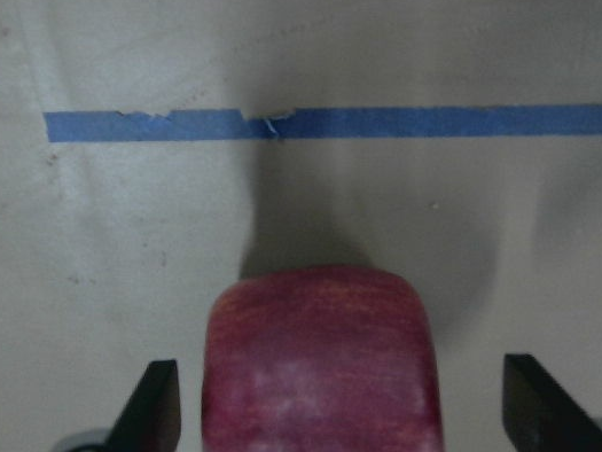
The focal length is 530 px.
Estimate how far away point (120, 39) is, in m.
0.148
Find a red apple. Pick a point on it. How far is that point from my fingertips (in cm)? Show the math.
Where the fingertips would meet: pixel (337, 368), depth ≈ 16.0 cm
Red apple: pixel (320, 363), depth ≈ 13.8 cm
Forward = object depth - fingertip depth = 13.8 - 16.0 = -2.2 cm
Right of the fingertips ≈ -0.6 cm
Down from the fingertips ≈ -0.9 cm
Straight-line distance = sqrt(forward^2 + right^2 + down^2) = sqrt((-2.2)^2 + (-0.6)^2 + (-0.9)^2) = 2.5 cm
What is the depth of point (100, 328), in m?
0.199
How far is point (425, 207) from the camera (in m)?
0.171
